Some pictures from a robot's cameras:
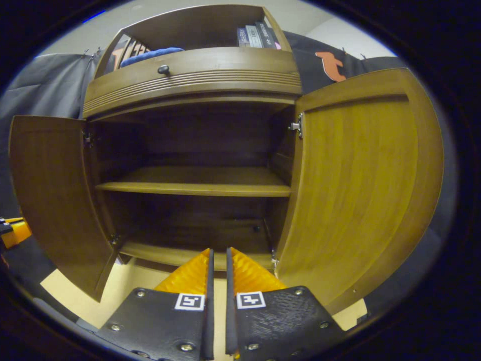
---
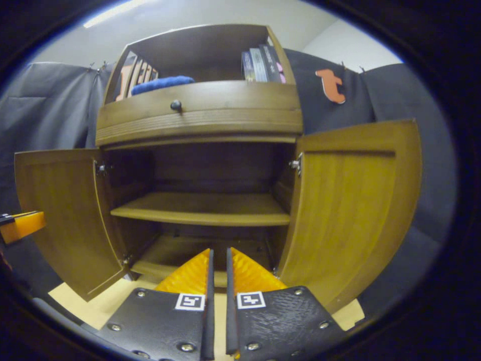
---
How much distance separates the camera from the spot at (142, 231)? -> 52.4 cm
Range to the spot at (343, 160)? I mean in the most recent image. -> 18.6 cm
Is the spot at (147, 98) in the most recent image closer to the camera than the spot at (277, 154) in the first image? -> yes
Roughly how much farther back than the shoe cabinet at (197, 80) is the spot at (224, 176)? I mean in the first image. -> 19.1 cm
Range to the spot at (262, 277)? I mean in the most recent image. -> 9.1 cm
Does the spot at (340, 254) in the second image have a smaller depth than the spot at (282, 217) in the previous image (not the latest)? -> yes
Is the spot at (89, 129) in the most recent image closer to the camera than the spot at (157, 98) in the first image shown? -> no
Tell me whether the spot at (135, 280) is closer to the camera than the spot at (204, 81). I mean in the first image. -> no
